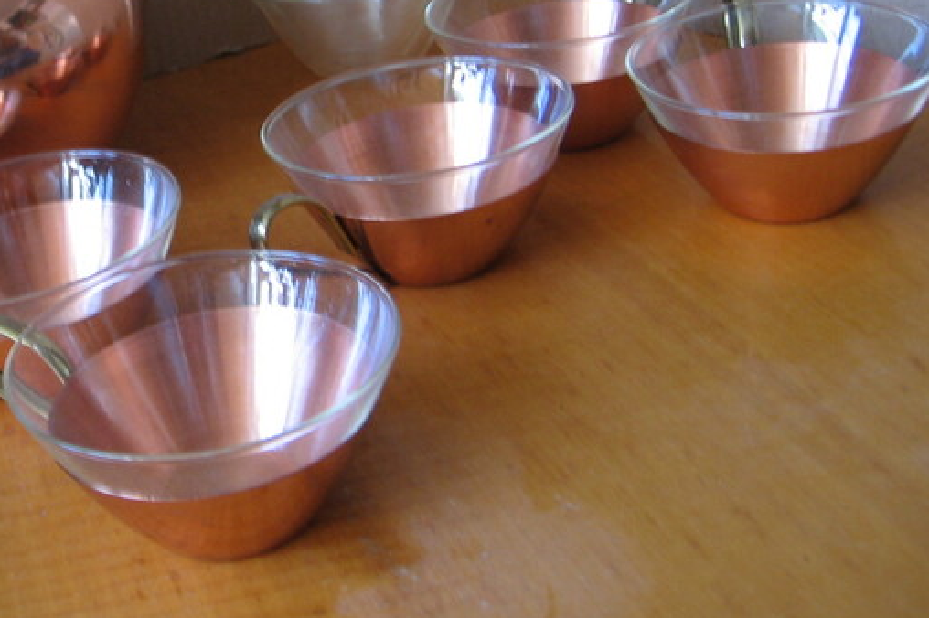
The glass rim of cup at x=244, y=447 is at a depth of 565 millimetres.
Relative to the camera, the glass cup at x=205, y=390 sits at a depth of 632 millimetres.
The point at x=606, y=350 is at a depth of 646 millimetres.
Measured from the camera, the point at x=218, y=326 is 639 millimetres away.
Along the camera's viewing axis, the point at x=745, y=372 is 623 millimetres out.
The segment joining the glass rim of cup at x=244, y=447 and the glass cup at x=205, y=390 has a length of 68 millimetres.
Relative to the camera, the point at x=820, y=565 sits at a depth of 556 millimetres.
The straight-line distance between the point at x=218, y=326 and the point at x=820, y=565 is 190 millimetres.
